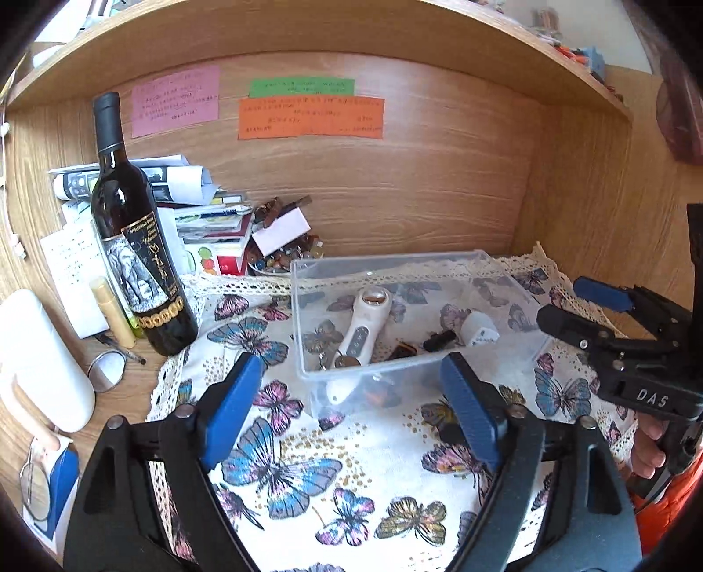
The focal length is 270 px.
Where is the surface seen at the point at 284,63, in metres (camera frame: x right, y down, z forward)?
(-0.089, -0.294, 0.263)

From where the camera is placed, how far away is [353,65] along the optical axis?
0.28 m

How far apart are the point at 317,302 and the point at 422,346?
14.6 cm

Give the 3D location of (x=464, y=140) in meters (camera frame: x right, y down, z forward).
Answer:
(0.187, -0.238, 0.376)

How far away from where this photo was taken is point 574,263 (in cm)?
34.4

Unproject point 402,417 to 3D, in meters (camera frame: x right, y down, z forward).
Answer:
(0.046, 0.119, 0.217)

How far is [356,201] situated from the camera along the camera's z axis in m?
0.41

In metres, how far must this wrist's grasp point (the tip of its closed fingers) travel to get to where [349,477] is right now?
0.12

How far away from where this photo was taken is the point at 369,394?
7.95 inches

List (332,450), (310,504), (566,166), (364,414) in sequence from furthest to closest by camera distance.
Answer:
(566,166)
(364,414)
(332,450)
(310,504)

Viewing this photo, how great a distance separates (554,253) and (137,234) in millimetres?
599

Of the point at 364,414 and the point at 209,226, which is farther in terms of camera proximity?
the point at 209,226

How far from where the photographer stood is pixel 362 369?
0.18 m

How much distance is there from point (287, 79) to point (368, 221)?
25.5cm

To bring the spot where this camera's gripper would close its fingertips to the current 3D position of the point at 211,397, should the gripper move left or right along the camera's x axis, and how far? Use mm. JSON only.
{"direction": "left", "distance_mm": 48}

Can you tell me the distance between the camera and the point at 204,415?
69mm

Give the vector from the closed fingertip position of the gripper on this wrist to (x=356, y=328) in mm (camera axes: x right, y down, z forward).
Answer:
(6, 12, 151)

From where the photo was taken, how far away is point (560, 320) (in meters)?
0.12

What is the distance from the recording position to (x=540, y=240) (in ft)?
1.38

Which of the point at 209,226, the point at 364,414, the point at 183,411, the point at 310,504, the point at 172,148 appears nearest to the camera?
the point at 183,411

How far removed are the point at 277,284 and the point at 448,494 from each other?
29.6 cm

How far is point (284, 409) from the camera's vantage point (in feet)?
0.72

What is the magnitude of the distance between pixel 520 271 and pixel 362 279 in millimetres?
300

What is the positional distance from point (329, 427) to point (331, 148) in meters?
0.35

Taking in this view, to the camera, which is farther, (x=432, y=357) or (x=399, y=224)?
(x=399, y=224)

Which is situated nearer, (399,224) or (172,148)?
(172,148)

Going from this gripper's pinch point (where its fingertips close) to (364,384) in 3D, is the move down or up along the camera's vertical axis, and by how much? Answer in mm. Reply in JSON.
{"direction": "down", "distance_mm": 39}
